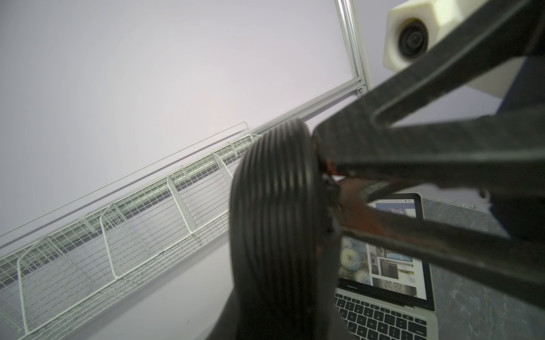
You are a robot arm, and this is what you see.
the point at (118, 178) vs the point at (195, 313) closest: The point at (118, 178)
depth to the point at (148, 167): 43.4 centimeters
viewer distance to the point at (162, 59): 43.0 centimeters
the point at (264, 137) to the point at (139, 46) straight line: 50.3 centimeters
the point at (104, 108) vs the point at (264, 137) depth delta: 32.5 centimeters
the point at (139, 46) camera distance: 41.0 centimeters
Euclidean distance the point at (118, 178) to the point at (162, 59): 26.6 centimeters
